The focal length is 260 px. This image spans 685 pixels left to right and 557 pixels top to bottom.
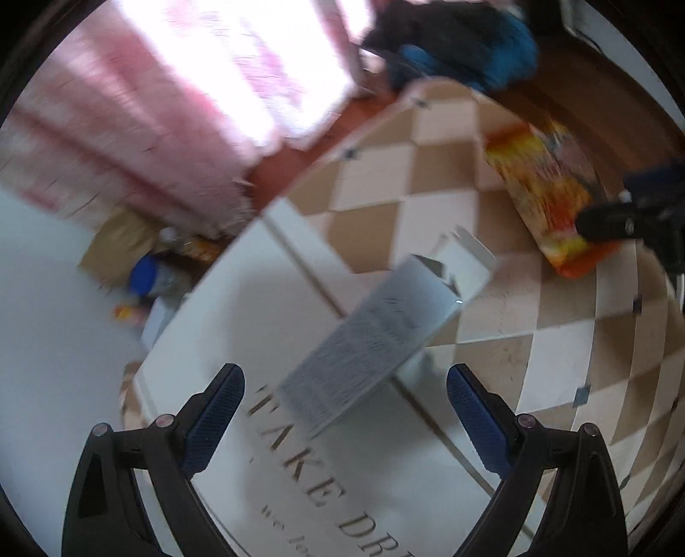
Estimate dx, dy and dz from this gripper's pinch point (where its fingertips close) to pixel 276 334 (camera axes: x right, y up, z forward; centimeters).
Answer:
(-4.3, 0.7, 3.1)

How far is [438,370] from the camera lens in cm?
12.8

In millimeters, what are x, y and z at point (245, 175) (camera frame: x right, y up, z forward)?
(-341, 393, 799)

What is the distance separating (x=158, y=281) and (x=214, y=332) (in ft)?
2.343

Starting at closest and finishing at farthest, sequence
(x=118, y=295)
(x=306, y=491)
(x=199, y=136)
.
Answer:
(x=306, y=491)
(x=199, y=136)
(x=118, y=295)

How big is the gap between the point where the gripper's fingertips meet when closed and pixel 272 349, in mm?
54

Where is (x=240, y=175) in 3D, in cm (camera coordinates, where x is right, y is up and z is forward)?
(-34.9, 38.7, 78.0)

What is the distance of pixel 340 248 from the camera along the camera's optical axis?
0.160 metres

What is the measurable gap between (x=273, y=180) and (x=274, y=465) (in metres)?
0.795

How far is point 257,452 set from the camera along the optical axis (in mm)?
148

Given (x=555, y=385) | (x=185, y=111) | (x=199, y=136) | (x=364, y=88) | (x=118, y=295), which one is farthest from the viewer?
(x=364, y=88)

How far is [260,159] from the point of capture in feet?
2.648

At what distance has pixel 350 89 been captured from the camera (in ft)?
2.287

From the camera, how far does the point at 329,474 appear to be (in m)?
0.132

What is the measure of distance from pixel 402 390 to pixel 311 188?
14.5cm

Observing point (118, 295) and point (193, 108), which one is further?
point (118, 295)

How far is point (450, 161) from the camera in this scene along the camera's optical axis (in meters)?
0.149

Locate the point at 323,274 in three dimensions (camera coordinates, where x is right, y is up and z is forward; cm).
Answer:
(-1.3, 0.9, 16.0)

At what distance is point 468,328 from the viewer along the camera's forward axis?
12.7 cm

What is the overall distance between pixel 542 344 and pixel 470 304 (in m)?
0.048

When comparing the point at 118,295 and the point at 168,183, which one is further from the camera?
the point at 118,295

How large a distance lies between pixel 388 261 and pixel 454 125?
0.120 m

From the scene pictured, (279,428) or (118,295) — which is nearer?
(279,428)

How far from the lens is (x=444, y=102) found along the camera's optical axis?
6.39 inches

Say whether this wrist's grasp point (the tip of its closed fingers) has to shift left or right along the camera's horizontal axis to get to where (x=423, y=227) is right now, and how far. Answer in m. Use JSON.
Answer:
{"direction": "right", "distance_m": 0.047}

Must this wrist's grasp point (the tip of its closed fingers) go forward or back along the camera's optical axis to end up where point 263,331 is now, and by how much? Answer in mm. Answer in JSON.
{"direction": "forward", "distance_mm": 34}

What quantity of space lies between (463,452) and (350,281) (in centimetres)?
11.9
